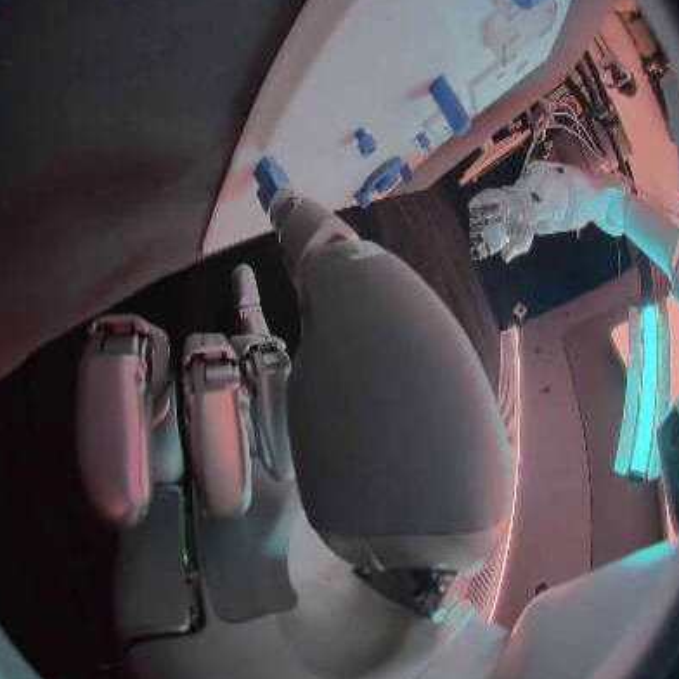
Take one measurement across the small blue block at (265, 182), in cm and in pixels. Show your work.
Physical size ≈ 2.0 cm
Edge pixels: (257, 193), (279, 166)
Apparent size = √((279 - 257)² + (193 - 166)²) = 35 px
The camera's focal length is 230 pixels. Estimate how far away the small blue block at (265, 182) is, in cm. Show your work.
Distance from the camera = focal length · physical size / apparent size = 230 · 2.0 / 35 = 13.1 cm
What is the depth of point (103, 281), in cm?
12.7
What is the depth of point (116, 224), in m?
0.102
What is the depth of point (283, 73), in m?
0.084
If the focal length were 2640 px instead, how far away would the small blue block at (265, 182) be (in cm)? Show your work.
Distance from the camera = focal length · physical size / apparent size = 2640 · 2.0 / 35 = 150.9 cm
